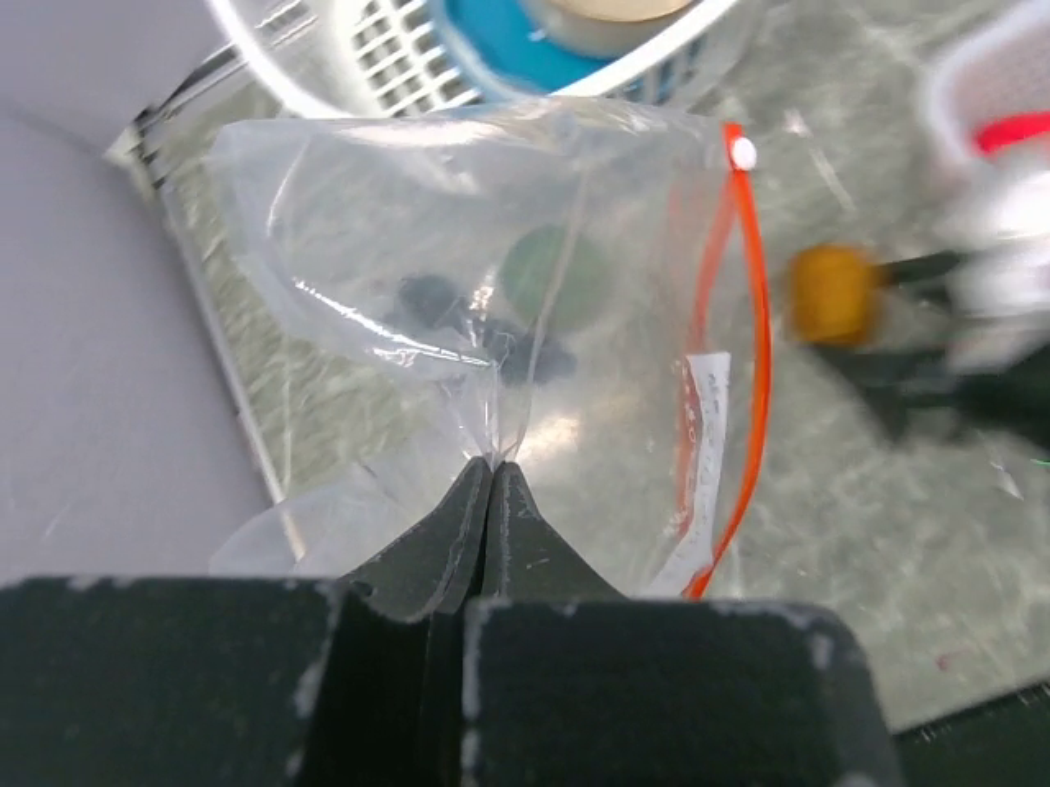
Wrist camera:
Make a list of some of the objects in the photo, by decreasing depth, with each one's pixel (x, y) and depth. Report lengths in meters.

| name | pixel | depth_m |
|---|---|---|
| white plastic basket | [319, 58] | 0.551 |
| red plastic object | [993, 138] | 0.407 |
| white plastic basket | [1003, 69] | 0.375 |

